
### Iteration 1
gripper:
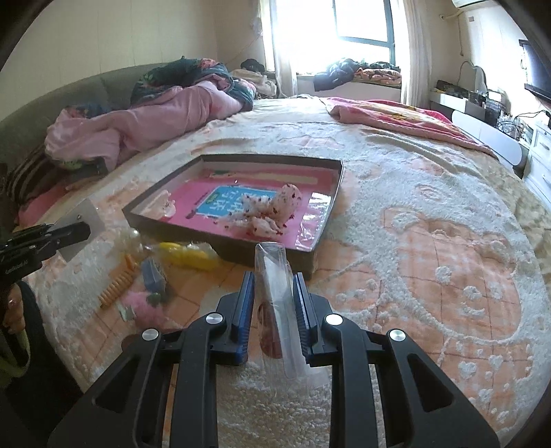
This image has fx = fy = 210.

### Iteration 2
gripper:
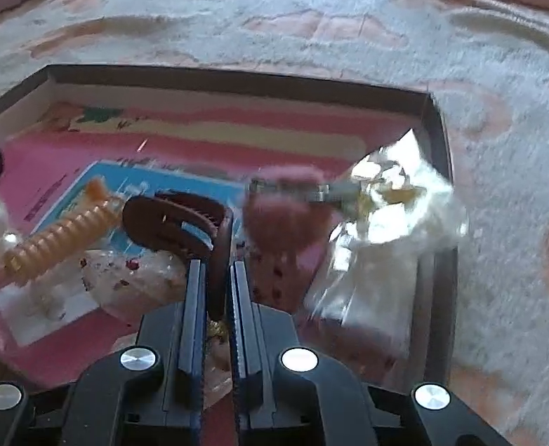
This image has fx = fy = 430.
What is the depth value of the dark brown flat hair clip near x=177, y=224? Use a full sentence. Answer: Seen from the camera, the dark brown flat hair clip near x=177, y=224 lies at a depth of 14.6 cm.
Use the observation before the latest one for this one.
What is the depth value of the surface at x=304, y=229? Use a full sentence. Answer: The camera's distance to the surface at x=304, y=229 comes out to 25.7 cm.
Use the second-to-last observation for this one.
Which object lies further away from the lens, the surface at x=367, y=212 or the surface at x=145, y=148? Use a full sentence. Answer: Between the surface at x=145, y=148 and the surface at x=367, y=212, the one that lies farther from the camera is the surface at x=145, y=148.
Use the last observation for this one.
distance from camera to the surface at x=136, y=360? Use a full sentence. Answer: The depth of the surface at x=136, y=360 is 7.7 cm.
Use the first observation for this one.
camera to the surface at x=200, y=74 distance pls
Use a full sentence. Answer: The surface at x=200, y=74 has a depth from the camera of 100.0 cm.
